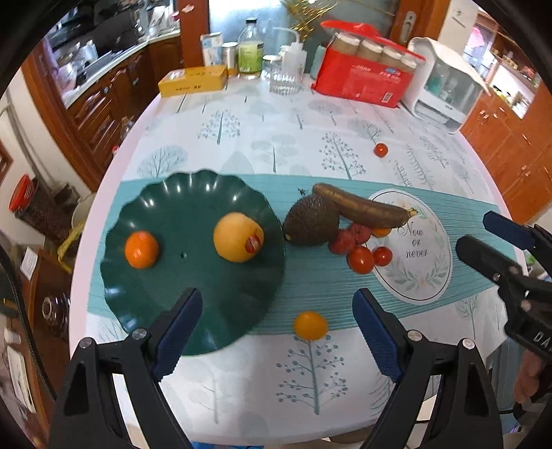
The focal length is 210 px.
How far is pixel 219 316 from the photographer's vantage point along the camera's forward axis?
214 mm

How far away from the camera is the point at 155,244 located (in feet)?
0.75

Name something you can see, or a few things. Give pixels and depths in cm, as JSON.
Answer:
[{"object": "kitchen tabletop", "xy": [241, 397], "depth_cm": 18.3}, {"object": "avocado", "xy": [310, 220], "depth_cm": 23.1}, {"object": "peach", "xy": [238, 236], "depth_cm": 21.5}, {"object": "green plate", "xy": [145, 303], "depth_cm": 20.9}, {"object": "small yellow fruit", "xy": [310, 325], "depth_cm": 20.5}]

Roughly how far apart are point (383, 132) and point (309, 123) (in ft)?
0.64

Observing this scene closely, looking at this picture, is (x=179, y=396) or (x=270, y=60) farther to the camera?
(x=270, y=60)

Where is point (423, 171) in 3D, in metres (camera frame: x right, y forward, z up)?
(0.335, 0.379, 0.142)

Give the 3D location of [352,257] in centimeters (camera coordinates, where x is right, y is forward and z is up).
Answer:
(9.6, 24.9, -2.9)

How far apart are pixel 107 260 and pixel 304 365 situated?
0.28 metres

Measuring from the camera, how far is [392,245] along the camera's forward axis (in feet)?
0.94

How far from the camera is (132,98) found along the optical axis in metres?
1.16

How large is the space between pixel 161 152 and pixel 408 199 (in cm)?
46.6

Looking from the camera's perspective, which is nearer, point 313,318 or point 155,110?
point 313,318

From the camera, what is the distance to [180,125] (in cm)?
37.3

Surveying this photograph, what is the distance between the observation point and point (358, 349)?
216 millimetres

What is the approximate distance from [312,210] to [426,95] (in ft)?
1.98

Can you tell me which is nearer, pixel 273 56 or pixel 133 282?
pixel 133 282

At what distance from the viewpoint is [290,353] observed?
212 mm

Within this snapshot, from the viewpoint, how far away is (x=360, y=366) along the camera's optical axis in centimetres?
20.6
